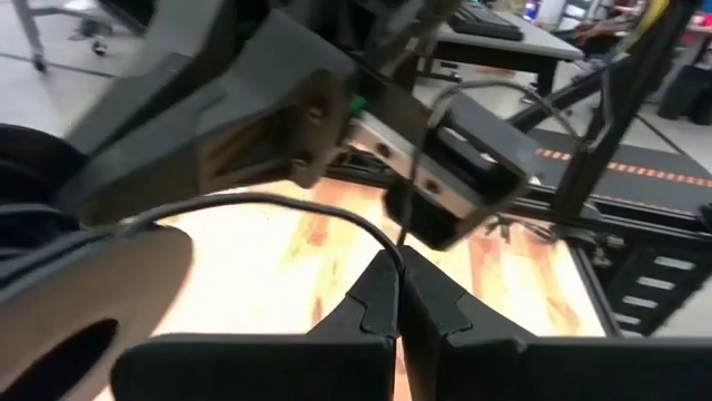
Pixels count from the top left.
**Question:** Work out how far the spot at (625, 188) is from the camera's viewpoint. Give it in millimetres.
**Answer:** 2105 millimeters.

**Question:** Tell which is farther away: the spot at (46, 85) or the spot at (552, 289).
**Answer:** The spot at (46, 85).

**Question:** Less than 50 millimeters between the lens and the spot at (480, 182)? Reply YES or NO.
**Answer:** NO.

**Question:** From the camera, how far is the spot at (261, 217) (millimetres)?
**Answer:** 467 millimeters.

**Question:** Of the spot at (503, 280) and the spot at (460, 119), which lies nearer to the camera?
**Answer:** The spot at (460, 119).

